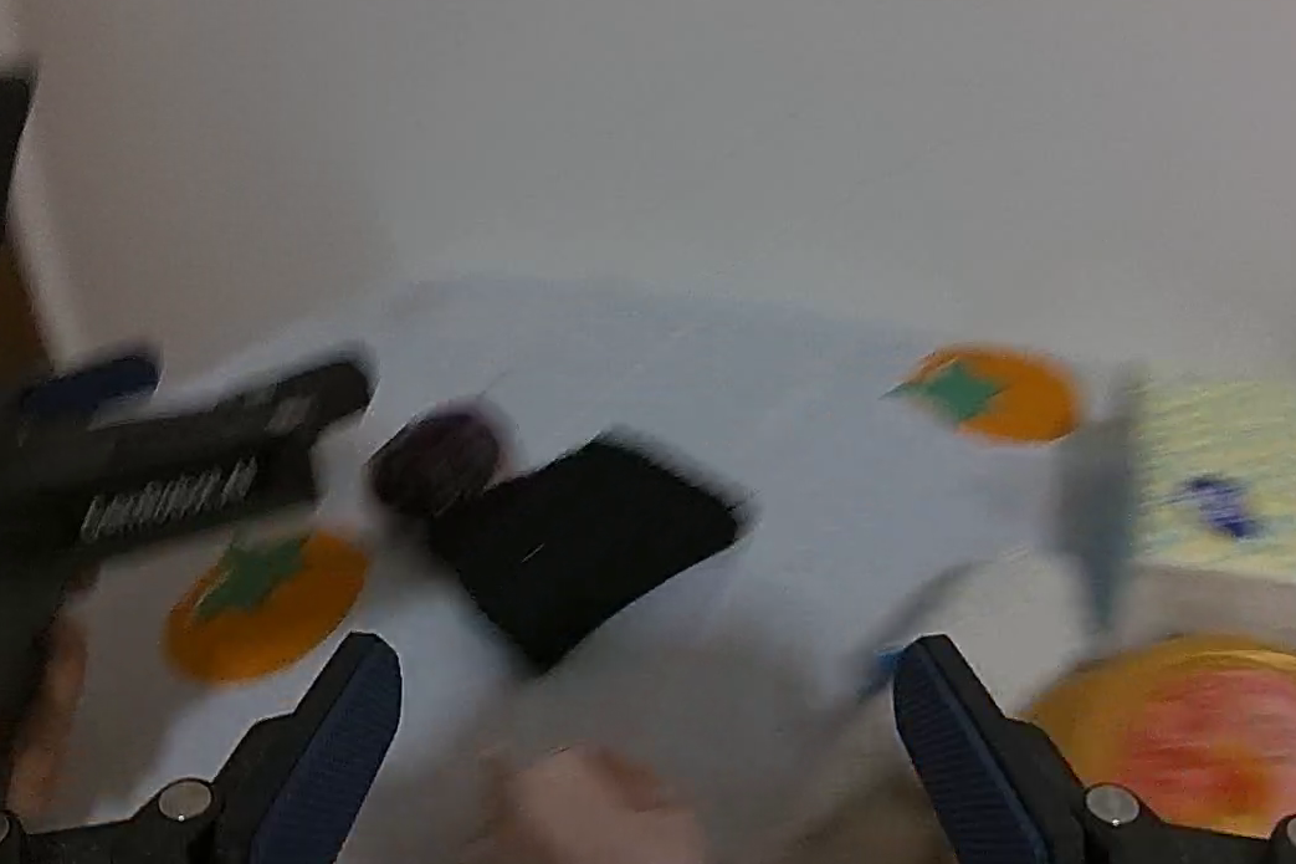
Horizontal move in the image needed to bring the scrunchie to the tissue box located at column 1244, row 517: right.
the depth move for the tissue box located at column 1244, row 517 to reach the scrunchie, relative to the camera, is farther
